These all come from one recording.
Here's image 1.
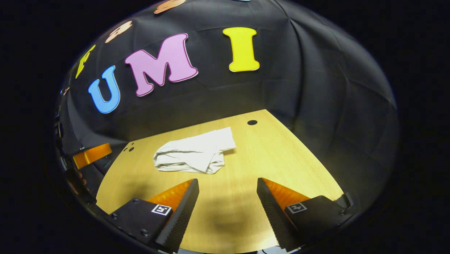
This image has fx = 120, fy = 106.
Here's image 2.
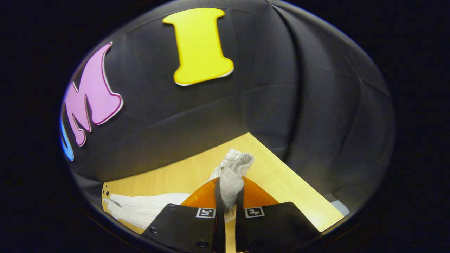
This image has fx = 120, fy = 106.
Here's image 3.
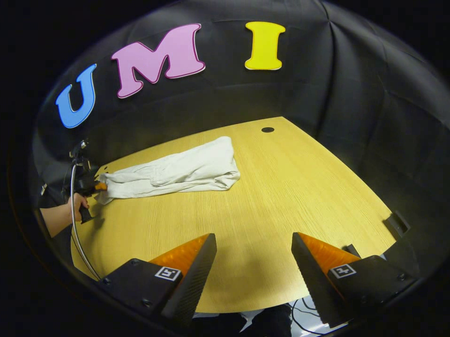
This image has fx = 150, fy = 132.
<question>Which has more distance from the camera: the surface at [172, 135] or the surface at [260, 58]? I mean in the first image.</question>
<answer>the surface at [172, 135]</answer>
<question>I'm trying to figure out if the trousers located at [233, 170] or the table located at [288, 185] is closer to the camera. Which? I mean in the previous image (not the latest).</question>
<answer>the trousers</answer>
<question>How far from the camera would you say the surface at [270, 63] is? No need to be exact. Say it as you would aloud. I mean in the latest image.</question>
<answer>four hundred forty-seven millimetres</answer>
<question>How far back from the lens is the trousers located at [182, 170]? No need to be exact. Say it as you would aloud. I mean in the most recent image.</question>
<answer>four hundred fifty-two millimetres</answer>
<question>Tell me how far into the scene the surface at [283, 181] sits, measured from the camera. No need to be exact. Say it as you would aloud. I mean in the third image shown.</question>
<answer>three hundred seventy-three millimetres</answer>
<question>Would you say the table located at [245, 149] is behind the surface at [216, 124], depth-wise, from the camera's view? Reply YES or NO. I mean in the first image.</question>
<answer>NO</answer>
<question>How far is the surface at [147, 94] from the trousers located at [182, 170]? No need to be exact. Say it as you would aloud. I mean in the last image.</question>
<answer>three hundred ninety-five millimetres</answer>
